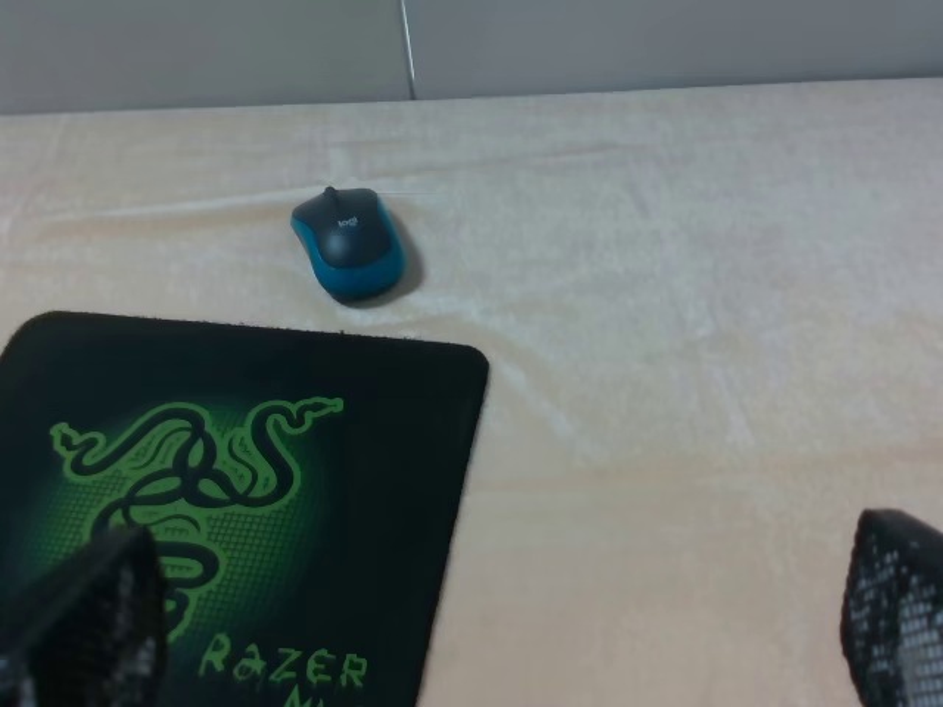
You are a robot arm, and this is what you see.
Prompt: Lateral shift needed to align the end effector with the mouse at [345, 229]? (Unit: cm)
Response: left: 7.4

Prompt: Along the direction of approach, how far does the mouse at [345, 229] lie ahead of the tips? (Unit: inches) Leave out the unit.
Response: 15.8

